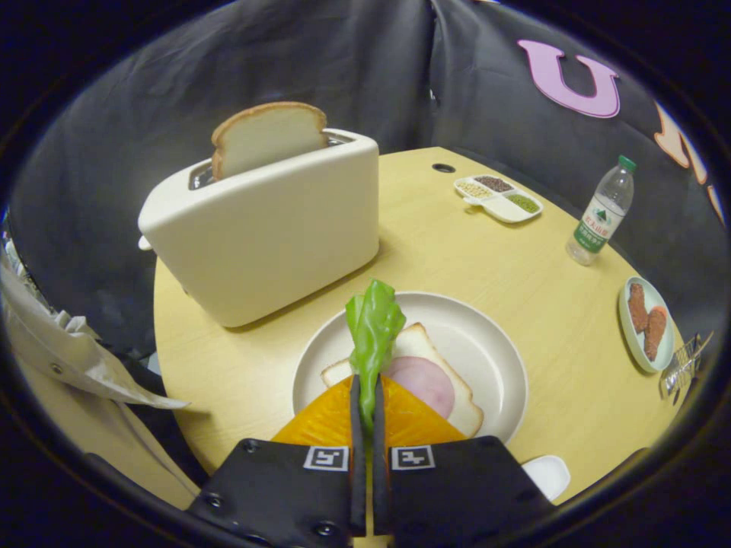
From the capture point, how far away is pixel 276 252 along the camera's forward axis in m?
0.203

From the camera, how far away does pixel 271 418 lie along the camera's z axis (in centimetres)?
18.3

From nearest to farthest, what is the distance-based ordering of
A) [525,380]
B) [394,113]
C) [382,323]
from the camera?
[382,323], [525,380], [394,113]

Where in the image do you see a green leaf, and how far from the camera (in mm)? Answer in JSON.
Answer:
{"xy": [374, 327], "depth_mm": 143}

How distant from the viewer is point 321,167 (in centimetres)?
16.9

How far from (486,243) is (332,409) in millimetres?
333

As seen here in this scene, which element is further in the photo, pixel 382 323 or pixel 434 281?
pixel 434 281

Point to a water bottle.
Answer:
(601, 213)

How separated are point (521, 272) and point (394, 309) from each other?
9.79 inches

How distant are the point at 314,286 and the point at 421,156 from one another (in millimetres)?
541

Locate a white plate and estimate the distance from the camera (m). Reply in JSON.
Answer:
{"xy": [486, 335], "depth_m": 0.213}

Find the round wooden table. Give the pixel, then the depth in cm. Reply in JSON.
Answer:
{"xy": [525, 259], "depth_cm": 31.6}

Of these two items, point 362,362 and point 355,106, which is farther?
point 355,106

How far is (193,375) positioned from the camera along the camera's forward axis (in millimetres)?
208

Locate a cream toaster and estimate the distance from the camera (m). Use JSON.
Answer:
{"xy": [266, 228], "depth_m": 0.179}

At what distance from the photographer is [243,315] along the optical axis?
230mm

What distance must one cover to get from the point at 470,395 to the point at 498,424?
47 mm

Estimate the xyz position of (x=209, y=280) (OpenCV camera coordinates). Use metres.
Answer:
(-0.130, 0.005, 0.179)

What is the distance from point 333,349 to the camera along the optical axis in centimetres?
21.5

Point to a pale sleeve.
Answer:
[68, 350]

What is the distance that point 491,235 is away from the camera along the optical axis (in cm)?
35.3

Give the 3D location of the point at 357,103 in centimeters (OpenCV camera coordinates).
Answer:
(-2.9, -61.1, 60.1)

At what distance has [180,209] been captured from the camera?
12.8cm
